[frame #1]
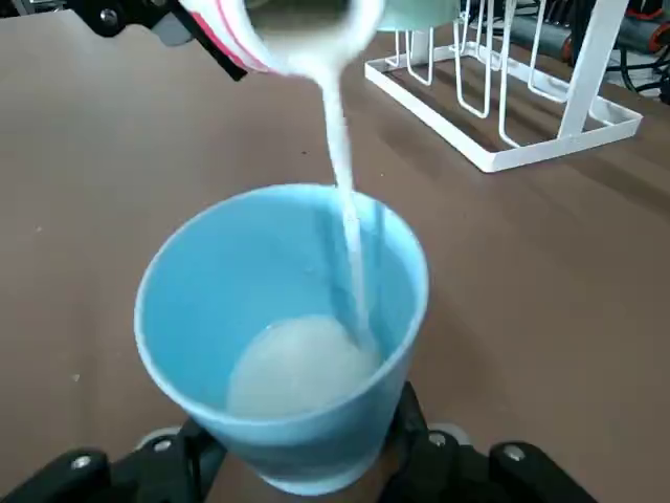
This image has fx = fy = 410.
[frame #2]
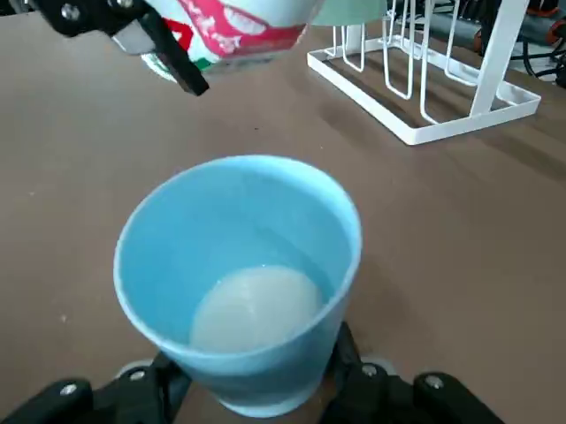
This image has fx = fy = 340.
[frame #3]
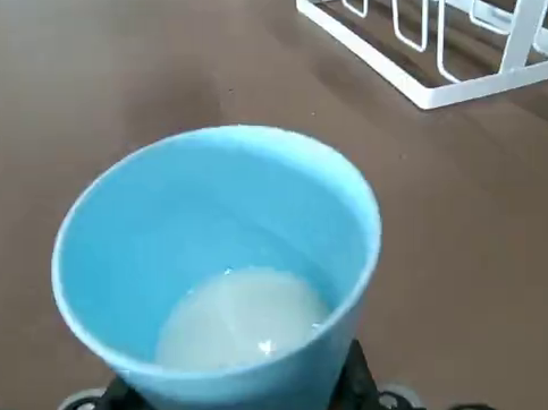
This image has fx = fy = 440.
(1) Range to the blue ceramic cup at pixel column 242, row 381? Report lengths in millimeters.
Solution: about 81 mm
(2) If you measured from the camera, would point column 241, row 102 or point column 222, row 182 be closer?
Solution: point column 222, row 182
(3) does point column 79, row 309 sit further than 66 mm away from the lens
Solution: yes
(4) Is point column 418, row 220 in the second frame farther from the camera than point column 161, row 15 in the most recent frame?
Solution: no
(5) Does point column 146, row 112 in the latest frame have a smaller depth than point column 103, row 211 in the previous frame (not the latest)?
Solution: no
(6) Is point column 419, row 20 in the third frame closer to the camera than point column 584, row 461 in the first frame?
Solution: no
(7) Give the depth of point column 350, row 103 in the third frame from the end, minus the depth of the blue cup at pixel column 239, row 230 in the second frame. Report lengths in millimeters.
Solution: 240 mm
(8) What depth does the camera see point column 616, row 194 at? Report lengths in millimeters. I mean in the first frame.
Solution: about 250 mm
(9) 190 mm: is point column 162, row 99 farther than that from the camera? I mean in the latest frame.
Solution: yes
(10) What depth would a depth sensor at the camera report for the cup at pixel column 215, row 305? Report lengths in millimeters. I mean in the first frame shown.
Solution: about 133 mm
